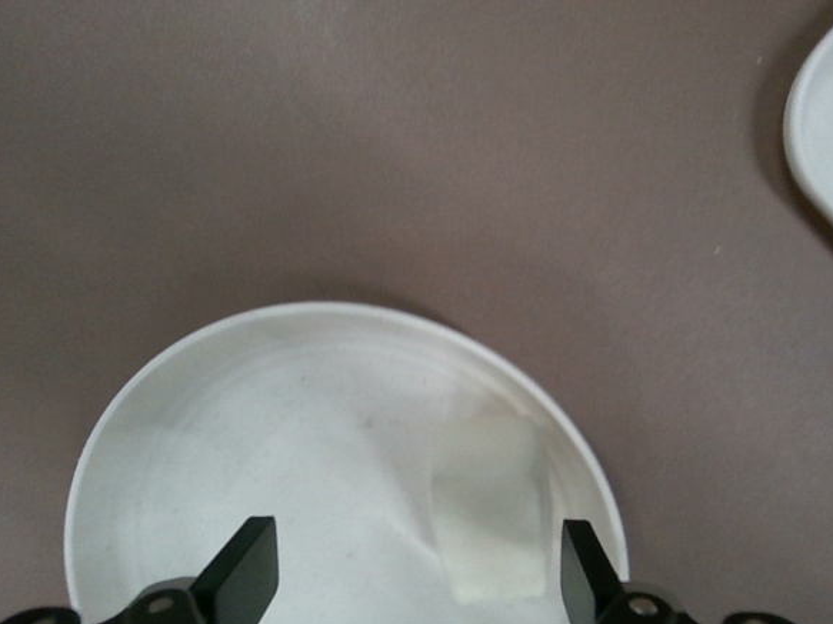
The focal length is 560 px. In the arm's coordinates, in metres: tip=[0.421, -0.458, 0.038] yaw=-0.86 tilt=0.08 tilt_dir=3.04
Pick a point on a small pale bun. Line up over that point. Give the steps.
Small pale bun: pixel (487, 514)
Where the gripper would land: (430, 507)
Gap right in the image: about 0.021 m
Gap up in the image: about -0.002 m
Image right, in the arm's axes = (cos(yaw), sin(yaw)) = (cos(-0.86), sin(-0.86)) = (0.652, -0.758)
Image up, in the arm's axes = (-sin(yaw), cos(yaw)) = (0.758, 0.652)
Move = gap right * image right + gap up * image up = 0.021 * (0.652, -0.758) + (-0.002) * (0.758, 0.652) = (0.012, -0.017) m
New position = tip + move = (0.421, -0.458) + (0.012, -0.017) = (0.433, -0.475) m
Length of the move = sqrt(0.012^2 + (-0.017)^2) = 0.021 m
Lined up already (within 0.02 m)? 0.021 >= 0.02, so no
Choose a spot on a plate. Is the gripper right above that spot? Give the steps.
Plate: pixel (277, 429)
Where the gripper would land: (430, 507)
Gap right in the image: about -0.055 m
Gap up in the image: about 0.029 m
Image right, in the arm's axes = (cos(yaw), sin(yaw)) = (cos(-0.86), sin(-0.86)) = (0.652, -0.758)
Image up, in the arm's axes = (-sin(yaw), cos(yaw)) = (0.758, 0.652)
Move = gap right * image right + gap up * image up = -0.055 * (0.652, -0.758) + 0.029 * (0.758, 0.652) = (-0.014, 0.061) m
New position = tip + move = (0.421, -0.458) + (-0.014, 0.061) = (0.407, -0.397) m
Length of the move = sqrt((-0.014)^2 + 0.061^2) = 0.063 m
Lined up (within 0.02 m)? 0.063 >= 0.02, so no
